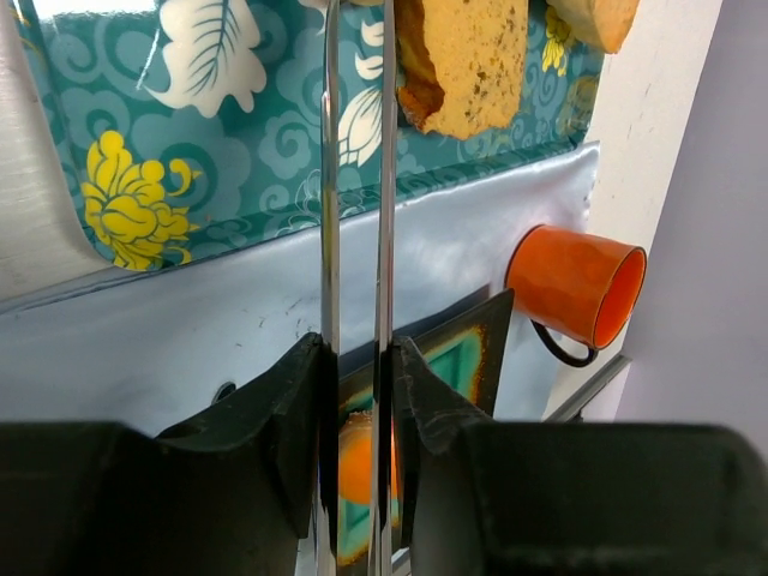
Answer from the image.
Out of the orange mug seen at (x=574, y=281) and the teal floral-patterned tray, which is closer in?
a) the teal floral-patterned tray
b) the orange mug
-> a
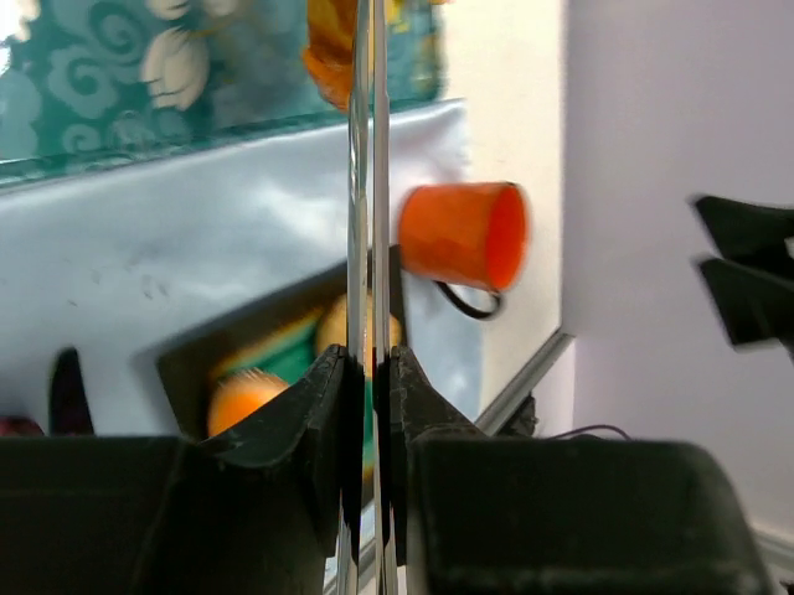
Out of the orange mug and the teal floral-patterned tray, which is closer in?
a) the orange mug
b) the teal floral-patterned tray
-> b
